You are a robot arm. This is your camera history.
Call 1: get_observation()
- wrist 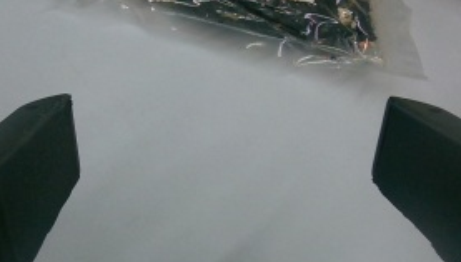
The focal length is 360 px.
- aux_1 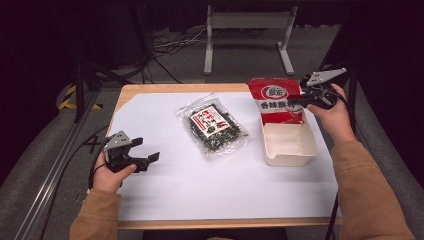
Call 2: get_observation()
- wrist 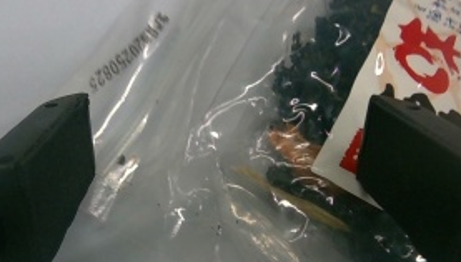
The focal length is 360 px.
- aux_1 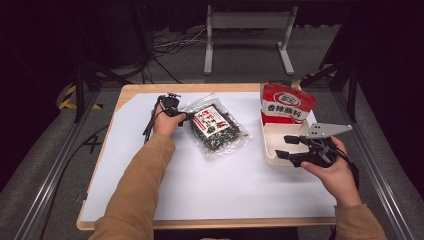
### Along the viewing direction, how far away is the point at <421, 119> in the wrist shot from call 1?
Around 8.5 centimeters.

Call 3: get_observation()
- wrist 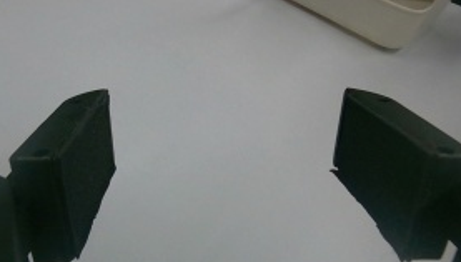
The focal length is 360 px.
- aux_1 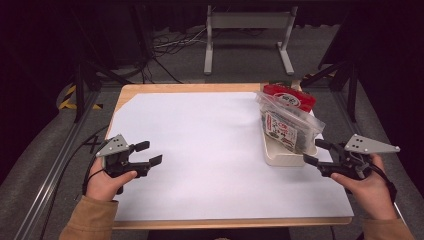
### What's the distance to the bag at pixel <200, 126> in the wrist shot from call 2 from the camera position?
Its depth is about 10.2 centimeters.

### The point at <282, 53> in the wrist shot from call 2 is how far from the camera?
Looks like 11.5 centimeters.

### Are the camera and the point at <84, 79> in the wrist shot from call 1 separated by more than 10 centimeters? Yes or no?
Yes.

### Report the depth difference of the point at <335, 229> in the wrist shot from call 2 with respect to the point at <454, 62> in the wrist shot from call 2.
Looks like -2.6 centimeters.

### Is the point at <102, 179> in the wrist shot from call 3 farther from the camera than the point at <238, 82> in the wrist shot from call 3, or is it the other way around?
That would be the point at <238, 82> in the wrist shot from call 3.

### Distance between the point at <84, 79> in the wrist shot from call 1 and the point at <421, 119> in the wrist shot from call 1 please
~18.8 centimeters

